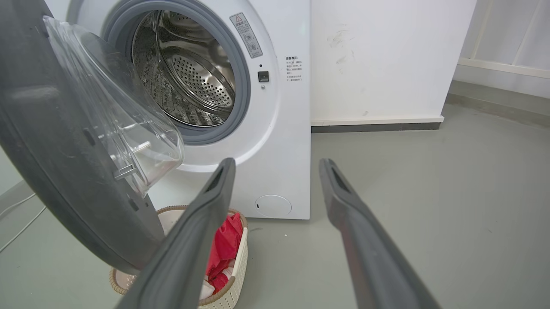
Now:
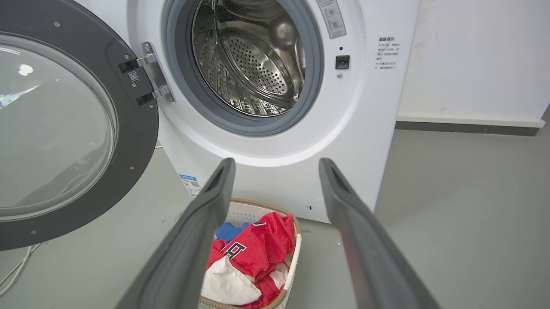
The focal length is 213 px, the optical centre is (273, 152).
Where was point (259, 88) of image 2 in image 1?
[205, 102]
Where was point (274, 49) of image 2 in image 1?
[216, 67]
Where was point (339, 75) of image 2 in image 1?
[263, 87]
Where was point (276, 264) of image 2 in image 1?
[228, 260]
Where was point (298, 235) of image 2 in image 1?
[244, 230]
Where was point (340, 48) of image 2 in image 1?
[260, 65]
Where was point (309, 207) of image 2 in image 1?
[256, 206]
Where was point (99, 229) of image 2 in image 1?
[39, 259]
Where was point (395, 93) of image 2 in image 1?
[305, 99]
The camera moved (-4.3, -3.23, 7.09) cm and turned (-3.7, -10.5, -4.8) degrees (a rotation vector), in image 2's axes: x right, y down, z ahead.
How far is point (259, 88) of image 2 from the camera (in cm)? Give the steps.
In image 1: (205, 102)
Lens distortion: small
With the camera's turn undone = (205, 102) rotated by (3.7, 10.5, 4.8) degrees = (250, 86)
Parallax in x = 250 - 259 = -9 px, too small to triangulate
Estimated depth ≈ 84.1 cm
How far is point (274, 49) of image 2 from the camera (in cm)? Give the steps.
In image 1: (216, 67)
Lens distortion: small
With the camera's turn undone = (216, 67) rotated by (3.7, 10.5, 4.8) degrees = (263, 50)
Parallax in x = 263 - 274 = -11 px
Pixels from centre = 263 - 273 = -10 px
Depth = (focal length * move right - pixels from centre * move ahead) / parallax = (213 * (-4.3) - (-10) * 7.09) / (-11) = (-915.9 - (-70.9)) / (-11) = -845 / (-11) = 76.8 cm
